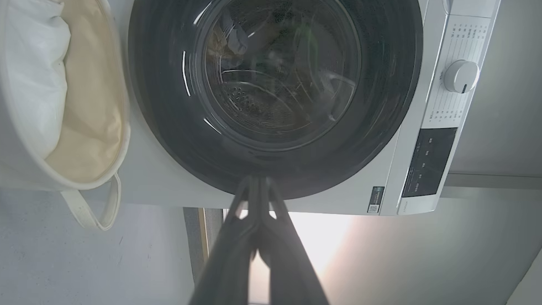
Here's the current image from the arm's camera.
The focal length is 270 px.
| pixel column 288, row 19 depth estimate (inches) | 18.8 |
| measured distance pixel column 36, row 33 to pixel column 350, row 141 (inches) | 21.7 |
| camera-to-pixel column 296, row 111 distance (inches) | 20.9 |
